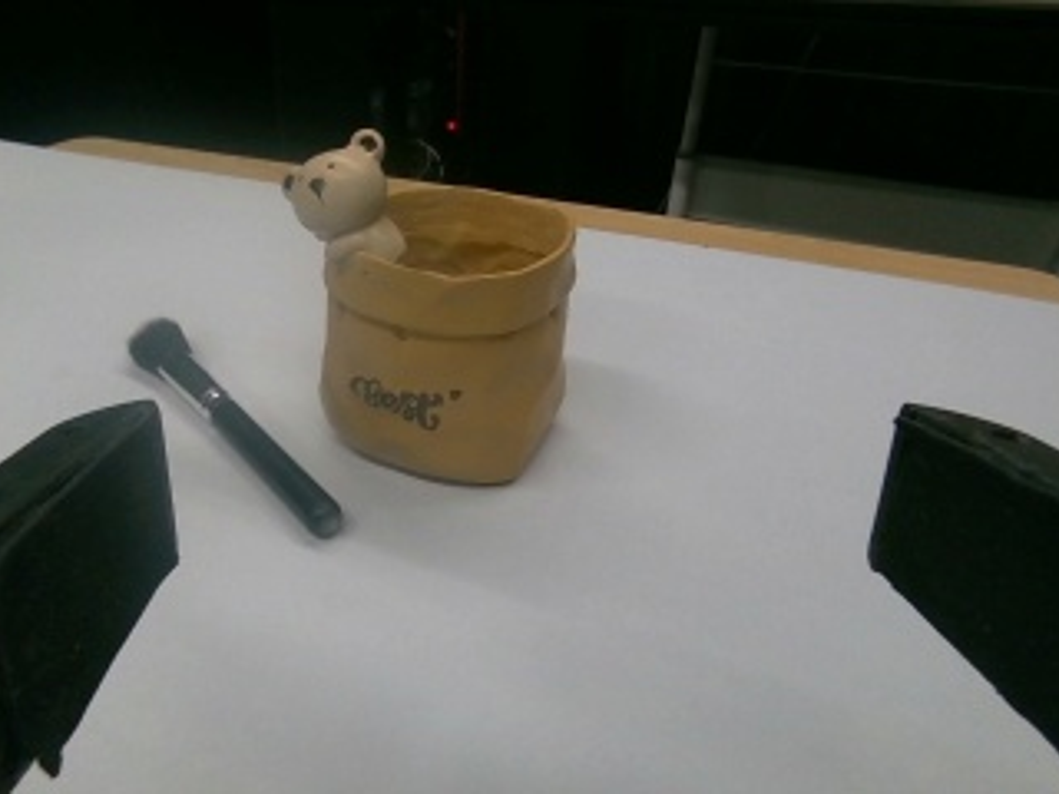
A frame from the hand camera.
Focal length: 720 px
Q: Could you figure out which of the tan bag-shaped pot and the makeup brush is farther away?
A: the makeup brush
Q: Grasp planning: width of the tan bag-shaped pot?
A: about 7.3 cm
